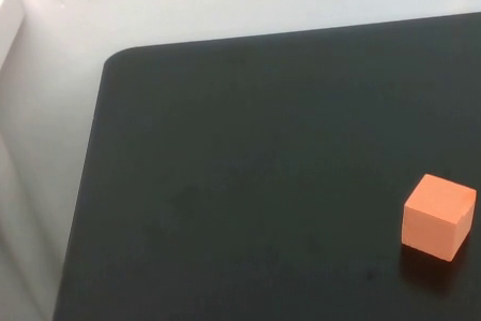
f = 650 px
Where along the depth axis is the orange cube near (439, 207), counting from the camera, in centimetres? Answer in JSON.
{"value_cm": 42.4}

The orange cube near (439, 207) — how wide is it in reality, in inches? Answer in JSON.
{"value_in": 1.9}

